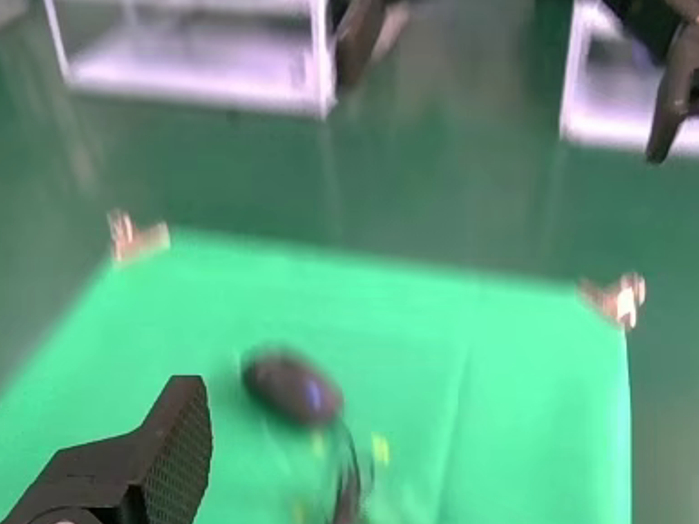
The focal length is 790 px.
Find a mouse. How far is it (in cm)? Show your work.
Position in the image: (288, 385)
Opposite edges: (250, 359), (337, 417)
Span in the image = sqrt((337 - 250)^2 + (417 - 359)^2) = 105 px
Real span ≈ 9.2 cm
Distance from the camera = focal length * real span / span in the image = 790 * 9.2 / 105 = 69.2 cm
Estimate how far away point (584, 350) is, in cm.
75.2
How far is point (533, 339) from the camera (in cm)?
76.1
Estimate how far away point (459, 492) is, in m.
0.636
